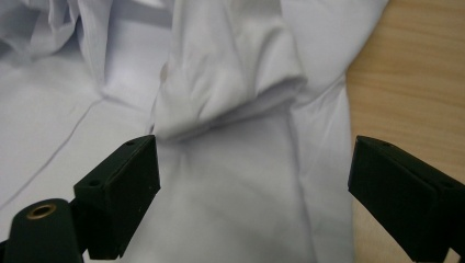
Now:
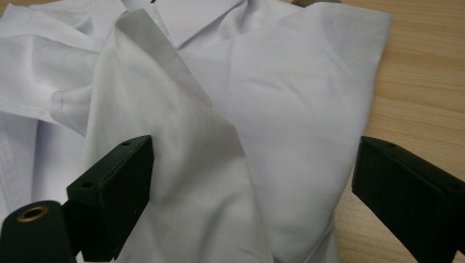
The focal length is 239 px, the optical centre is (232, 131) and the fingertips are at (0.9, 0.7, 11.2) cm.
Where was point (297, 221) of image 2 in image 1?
[319, 65]
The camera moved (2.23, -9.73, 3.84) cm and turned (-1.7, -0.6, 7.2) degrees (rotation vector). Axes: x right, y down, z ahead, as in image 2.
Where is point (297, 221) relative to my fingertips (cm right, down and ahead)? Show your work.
Same point in image 1: (319, 65)
Lens distortion: small
With the camera's turn undone = (319, 65) rotated by (1.7, 0.6, -7.2) degrees = (313, 46)
Shift in y = 46 - 221 = -175 px
Pixels from centre = 46 - 131 = -85 px
Depth = (focal length * move down - pixels from centre * move ahead) / shift = (239 * (-9.73) - (-85) * 3.84) / (-175) = (-2325.47 - (-326.4)) / (-175) = -1999.07 / (-175) = 11.4 cm
Right of the camera = (x - centre x) * depth / focal length = (297 - 232) * 11.4 / 239 = 3.1 cm
Down from the camera = (y - centre y) * depth / focal length = (221 - 131) * 11.4 / 239 = 4.3 cm
From the fingertips = (right, down, depth) - fingertips = (3.1, 4.3, 11.4) - (0.9, 0.7, 11.2) = (2.2, 3.6, 0.2) cm
Between the fingers? no
